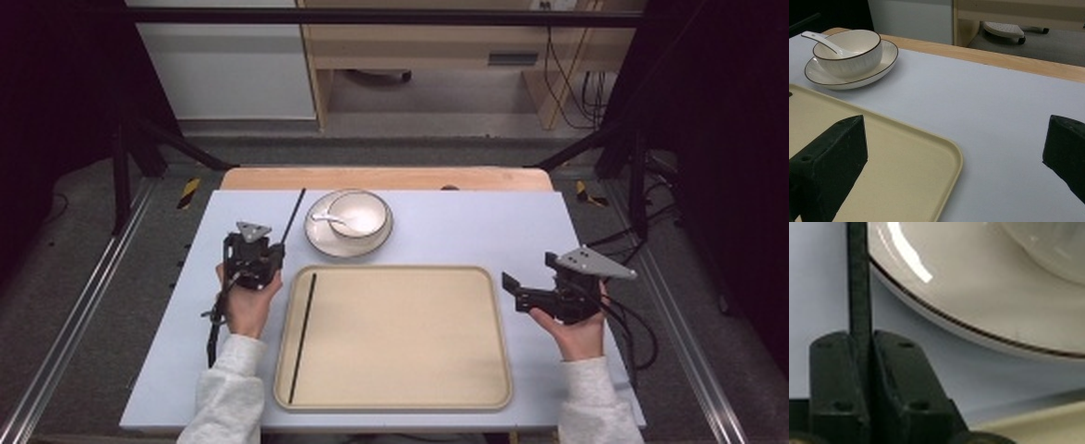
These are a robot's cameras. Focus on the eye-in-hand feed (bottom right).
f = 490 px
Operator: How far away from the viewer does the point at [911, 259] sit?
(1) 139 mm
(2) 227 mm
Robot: 2
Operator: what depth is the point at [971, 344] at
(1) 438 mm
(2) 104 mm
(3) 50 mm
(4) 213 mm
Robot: 4
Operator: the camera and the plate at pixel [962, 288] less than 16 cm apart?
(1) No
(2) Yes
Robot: 1
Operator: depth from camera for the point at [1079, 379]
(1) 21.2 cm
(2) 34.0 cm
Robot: 1
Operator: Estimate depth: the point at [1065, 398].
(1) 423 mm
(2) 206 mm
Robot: 2
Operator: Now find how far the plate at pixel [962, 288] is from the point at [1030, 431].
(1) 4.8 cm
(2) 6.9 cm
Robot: 2
